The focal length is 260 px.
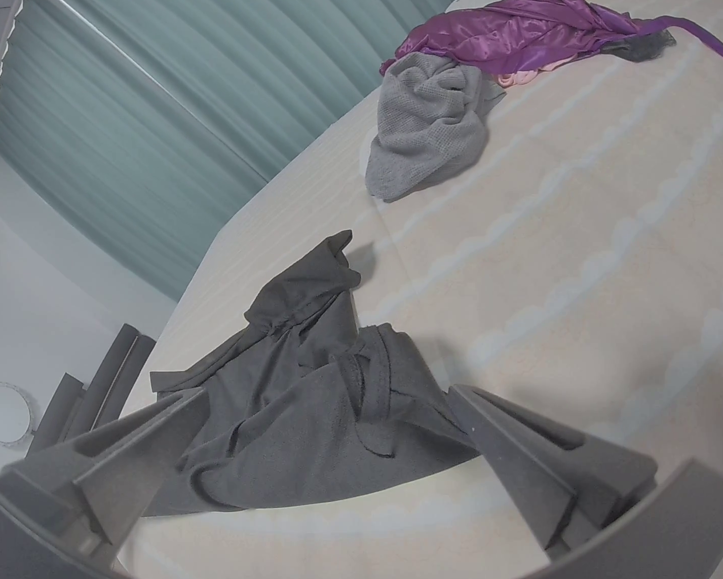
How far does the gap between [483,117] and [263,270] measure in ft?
1.411

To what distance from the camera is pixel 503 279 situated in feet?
0.564

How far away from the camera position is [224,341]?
0.383m

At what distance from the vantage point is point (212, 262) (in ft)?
3.000

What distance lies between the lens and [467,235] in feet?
0.696

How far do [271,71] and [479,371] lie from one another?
5.170ft

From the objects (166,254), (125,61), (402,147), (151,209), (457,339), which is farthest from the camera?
(166,254)

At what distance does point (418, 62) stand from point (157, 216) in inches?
81.98

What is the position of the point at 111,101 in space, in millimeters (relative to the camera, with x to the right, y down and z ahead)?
(-1527, -1156, 916)

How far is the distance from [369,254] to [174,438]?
24.8 cm

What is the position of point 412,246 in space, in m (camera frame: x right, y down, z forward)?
(0.049, -0.040, 0.248)

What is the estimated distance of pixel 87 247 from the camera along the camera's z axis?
1.538 metres

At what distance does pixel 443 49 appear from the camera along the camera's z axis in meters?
0.256

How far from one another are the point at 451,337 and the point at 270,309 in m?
0.195

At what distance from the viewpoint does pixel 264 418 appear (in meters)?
0.213

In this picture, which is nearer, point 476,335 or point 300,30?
point 476,335

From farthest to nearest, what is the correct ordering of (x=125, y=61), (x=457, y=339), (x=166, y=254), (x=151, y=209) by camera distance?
1. (x=166, y=254)
2. (x=151, y=209)
3. (x=125, y=61)
4. (x=457, y=339)

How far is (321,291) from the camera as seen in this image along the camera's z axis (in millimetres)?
262

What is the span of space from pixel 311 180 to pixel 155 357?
750mm

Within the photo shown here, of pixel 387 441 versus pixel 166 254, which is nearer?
pixel 387 441

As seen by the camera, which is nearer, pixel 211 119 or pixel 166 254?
pixel 211 119

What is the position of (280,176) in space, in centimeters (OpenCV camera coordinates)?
(-35.2, -50.4, 106.6)

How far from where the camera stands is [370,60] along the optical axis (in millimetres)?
1071
